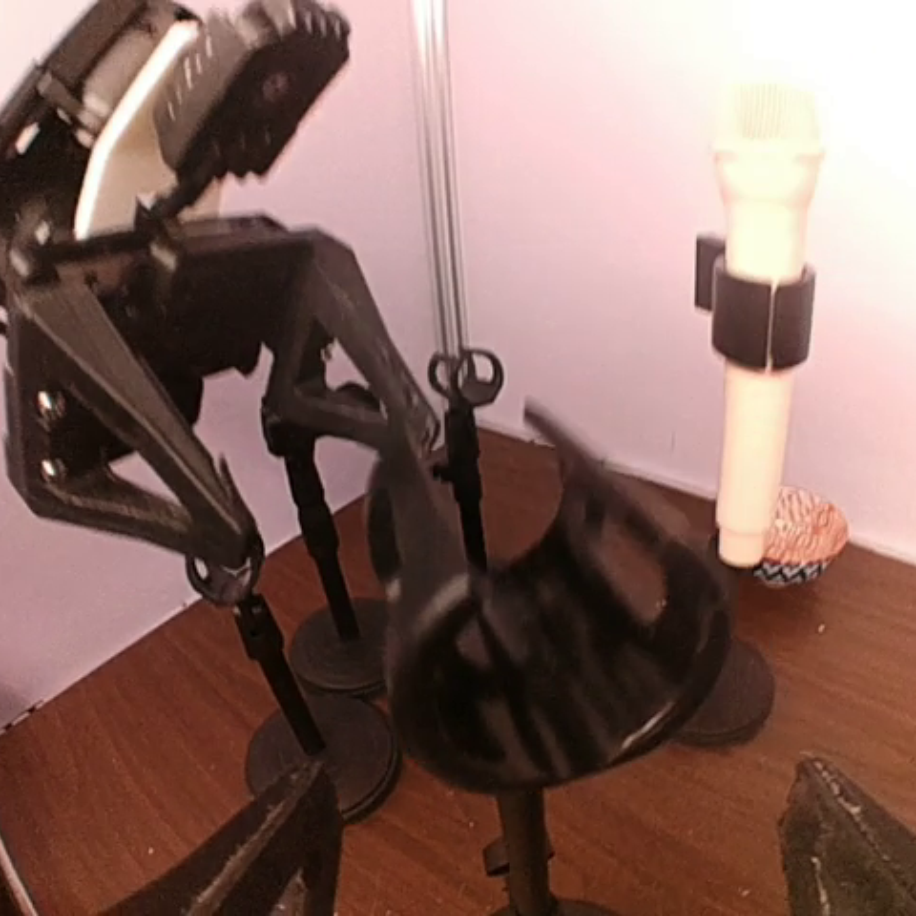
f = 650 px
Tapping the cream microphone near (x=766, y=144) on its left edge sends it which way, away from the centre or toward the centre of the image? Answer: away from the centre
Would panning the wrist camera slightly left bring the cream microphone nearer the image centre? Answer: no
